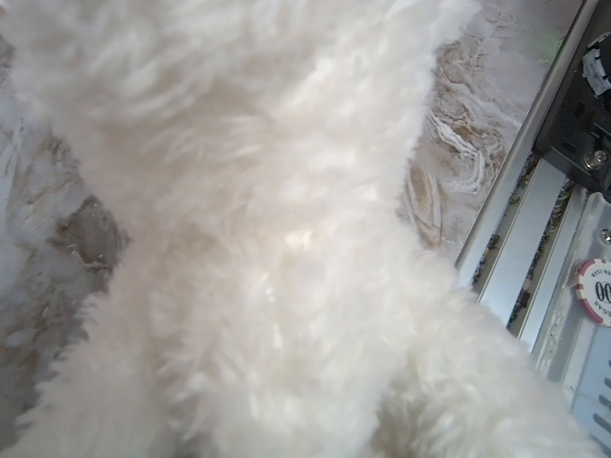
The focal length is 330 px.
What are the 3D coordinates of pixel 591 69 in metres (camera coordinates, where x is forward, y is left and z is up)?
(0.276, -0.222, 0.117)

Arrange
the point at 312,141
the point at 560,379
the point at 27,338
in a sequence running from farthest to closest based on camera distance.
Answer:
the point at 560,379 → the point at 27,338 → the point at 312,141

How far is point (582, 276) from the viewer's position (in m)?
0.231

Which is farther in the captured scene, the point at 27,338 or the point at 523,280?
the point at 523,280

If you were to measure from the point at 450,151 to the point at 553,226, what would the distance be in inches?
3.48

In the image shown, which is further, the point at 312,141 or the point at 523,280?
the point at 523,280

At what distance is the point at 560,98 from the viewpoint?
272 millimetres

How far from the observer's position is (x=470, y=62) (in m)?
0.274

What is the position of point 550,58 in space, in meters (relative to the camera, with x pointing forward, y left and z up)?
(0.295, -0.204, 0.134)

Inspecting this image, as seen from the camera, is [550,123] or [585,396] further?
[550,123]

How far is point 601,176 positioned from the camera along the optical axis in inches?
9.95

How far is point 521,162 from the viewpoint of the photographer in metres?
0.258

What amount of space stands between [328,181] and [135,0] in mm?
39

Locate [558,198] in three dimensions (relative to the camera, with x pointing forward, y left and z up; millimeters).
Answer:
(260, -185, 21)

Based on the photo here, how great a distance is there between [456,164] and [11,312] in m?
0.279

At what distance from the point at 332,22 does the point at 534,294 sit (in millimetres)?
237

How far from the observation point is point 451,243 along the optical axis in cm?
22.5

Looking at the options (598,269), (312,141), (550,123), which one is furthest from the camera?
(550,123)

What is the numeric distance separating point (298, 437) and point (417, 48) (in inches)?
2.79

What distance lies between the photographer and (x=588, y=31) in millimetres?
308

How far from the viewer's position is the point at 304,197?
62mm

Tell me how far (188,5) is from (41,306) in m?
0.179

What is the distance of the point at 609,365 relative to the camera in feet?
0.725
